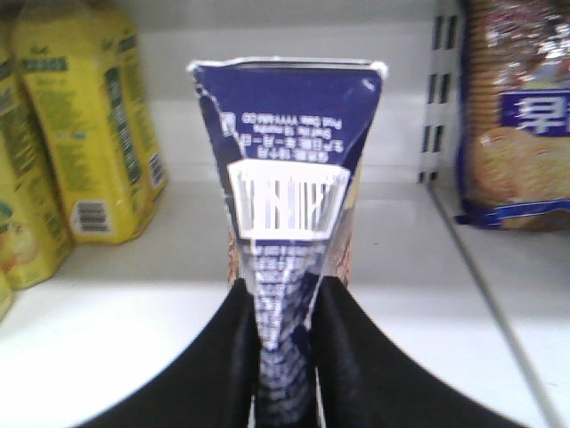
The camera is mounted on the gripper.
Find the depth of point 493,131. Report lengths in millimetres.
333mm
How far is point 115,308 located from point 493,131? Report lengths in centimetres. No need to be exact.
30cm
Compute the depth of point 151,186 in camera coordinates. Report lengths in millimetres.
409mm
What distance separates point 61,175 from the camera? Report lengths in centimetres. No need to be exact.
34cm
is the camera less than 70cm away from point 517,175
yes
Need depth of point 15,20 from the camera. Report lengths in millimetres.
301mm
